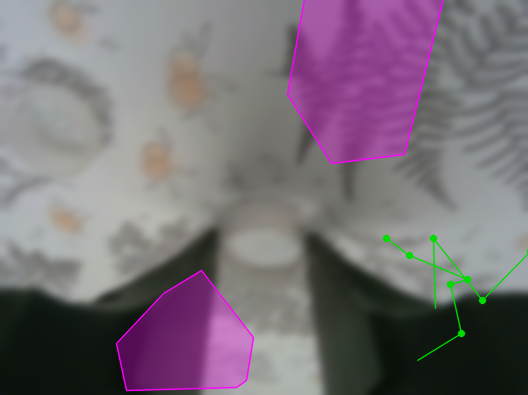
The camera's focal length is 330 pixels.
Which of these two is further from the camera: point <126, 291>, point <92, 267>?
Point <92, 267>
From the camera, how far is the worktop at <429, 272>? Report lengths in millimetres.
157 millimetres
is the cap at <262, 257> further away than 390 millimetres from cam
No
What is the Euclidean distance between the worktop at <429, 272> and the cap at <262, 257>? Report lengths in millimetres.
82 millimetres
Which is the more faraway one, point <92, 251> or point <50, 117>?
Point <92, 251>
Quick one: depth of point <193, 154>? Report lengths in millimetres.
129 millimetres
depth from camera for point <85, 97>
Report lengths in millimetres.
118 millimetres
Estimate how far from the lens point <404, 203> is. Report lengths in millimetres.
134 millimetres
